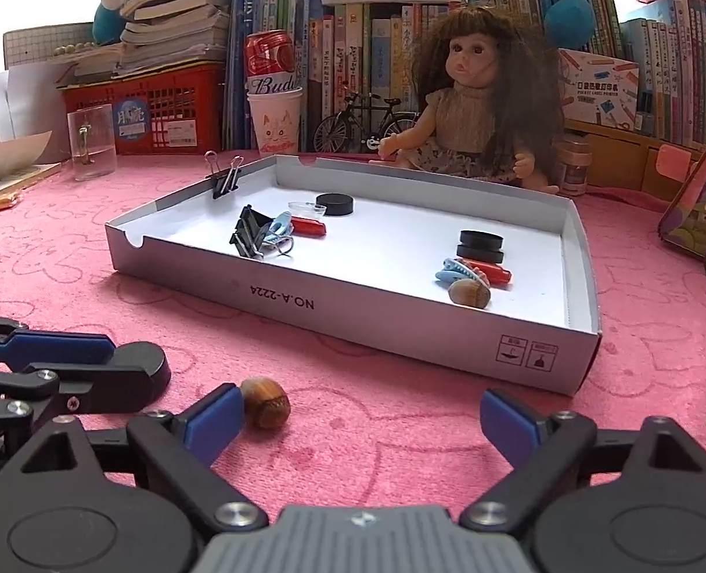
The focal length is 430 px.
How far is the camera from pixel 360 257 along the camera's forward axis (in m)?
0.301

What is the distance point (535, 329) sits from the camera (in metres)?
0.171

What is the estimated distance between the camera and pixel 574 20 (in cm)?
43.4

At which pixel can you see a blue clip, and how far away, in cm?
(453, 269), 26.5 cm

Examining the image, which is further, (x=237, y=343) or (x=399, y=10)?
(x=399, y=10)

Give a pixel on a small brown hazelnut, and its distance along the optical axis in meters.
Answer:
(267,395), 0.161 meters

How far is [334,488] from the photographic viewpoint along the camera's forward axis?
142 mm

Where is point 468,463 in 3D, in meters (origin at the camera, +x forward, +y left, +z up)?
(0.151, -0.044, -0.068)

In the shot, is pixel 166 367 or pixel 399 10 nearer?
pixel 166 367

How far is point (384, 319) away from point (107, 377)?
0.124m

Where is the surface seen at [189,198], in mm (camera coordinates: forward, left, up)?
(338, 136, 73)

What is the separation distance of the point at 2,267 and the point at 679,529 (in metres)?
0.429

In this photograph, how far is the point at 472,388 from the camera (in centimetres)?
18.7

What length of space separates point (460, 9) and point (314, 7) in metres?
0.243

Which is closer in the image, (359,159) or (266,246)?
(266,246)

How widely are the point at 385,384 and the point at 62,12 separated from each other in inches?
38.06

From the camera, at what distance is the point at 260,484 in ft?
0.464

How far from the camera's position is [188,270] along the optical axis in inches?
9.40

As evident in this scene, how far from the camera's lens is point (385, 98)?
0.589m
